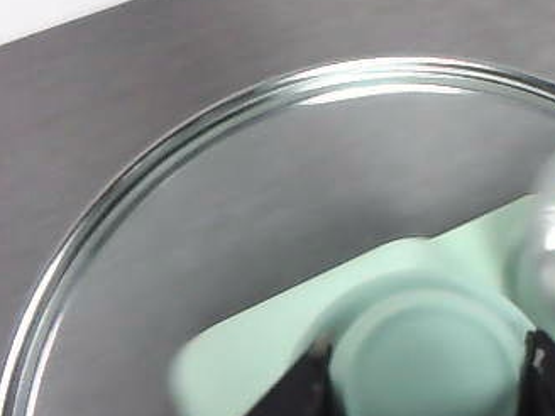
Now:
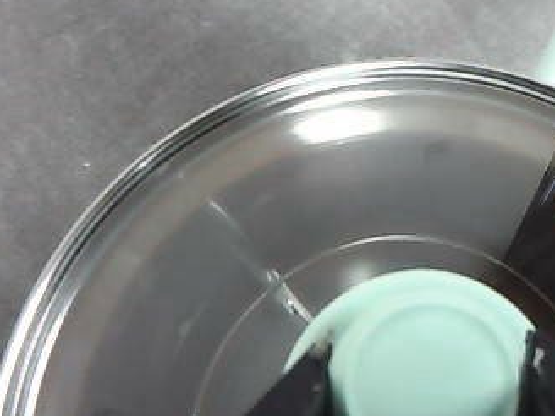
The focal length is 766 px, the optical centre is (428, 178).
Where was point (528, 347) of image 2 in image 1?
on the gripper
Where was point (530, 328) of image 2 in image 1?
on the gripper
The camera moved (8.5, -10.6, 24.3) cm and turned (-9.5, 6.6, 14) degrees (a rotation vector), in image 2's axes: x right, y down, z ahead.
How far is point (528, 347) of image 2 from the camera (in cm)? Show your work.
Same point in image 1: it moves with the camera, so can't triangulate
Depth by eye ≈ 11.5 cm
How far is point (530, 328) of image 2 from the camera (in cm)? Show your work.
Same point in image 1: it moves with the camera, so can't triangulate
Depth by eye ≈ 12.1 cm
